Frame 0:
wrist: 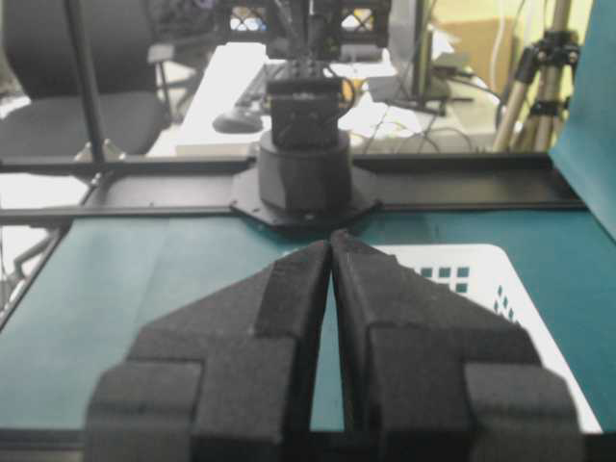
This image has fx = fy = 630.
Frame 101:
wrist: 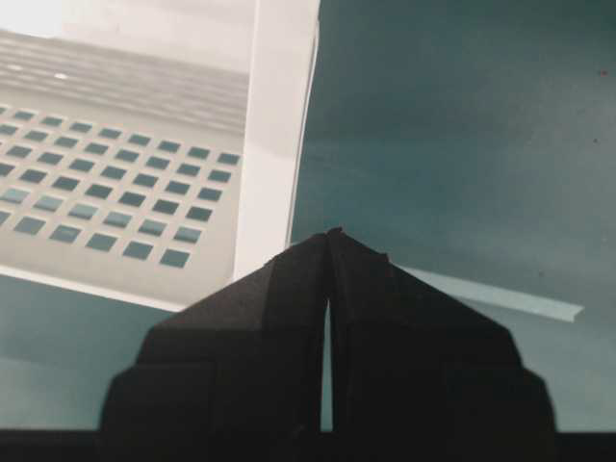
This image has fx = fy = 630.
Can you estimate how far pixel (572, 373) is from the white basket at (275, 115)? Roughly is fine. 276 mm.
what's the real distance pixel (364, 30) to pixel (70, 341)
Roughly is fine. 290 mm.
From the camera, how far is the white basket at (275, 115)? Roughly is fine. 183 mm.
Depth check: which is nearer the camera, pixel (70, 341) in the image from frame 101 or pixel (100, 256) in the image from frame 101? Pixel (100, 256) in the image from frame 101.
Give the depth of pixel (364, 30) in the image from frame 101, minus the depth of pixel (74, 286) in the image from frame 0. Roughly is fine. -365 mm.
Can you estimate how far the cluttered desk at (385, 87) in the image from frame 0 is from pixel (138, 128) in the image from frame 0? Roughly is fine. 688 mm.
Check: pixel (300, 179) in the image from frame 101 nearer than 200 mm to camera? No.
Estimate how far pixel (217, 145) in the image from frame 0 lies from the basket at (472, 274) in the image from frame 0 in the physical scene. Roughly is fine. 682 mm.
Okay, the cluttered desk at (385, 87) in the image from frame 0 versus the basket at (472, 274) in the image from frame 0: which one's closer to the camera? The basket.
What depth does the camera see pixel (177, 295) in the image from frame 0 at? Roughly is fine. 638 mm.
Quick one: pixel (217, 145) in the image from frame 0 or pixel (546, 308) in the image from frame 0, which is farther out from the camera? Pixel (217, 145) in the image from frame 0.
